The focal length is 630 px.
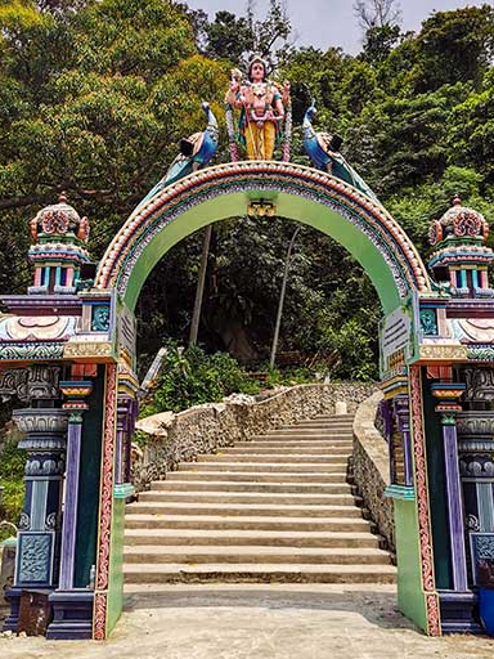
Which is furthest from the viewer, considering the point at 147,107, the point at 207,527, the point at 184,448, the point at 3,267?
the point at 3,267

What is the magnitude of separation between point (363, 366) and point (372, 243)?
13.6 meters

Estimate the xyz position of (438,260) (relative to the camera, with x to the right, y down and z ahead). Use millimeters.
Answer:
(1657, -597, 5459)

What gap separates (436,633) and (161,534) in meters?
3.77

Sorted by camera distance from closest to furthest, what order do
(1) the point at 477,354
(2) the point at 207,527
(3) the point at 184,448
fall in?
1. (1) the point at 477,354
2. (2) the point at 207,527
3. (3) the point at 184,448

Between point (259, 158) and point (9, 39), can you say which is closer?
point (259, 158)

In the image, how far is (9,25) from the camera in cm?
1266

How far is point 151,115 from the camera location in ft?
41.2

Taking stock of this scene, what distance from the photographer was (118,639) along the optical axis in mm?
4689

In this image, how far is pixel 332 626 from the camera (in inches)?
198

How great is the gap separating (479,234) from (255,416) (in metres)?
8.06

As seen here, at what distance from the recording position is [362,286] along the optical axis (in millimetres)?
19587

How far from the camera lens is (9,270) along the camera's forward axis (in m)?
16.6

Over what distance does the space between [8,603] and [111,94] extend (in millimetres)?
9857

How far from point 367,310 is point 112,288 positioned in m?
15.3

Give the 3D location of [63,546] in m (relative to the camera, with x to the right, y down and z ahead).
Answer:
(-1.38, 1.63, 4.79)

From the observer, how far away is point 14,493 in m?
10.5

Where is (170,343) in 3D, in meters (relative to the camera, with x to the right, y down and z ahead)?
(-1.86, 0.33, 15.34)

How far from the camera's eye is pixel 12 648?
14.5 ft

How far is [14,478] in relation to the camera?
1161 cm

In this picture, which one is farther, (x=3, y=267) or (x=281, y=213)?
(x=3, y=267)

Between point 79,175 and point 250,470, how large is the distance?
740 cm

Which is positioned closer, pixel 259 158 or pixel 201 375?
pixel 259 158
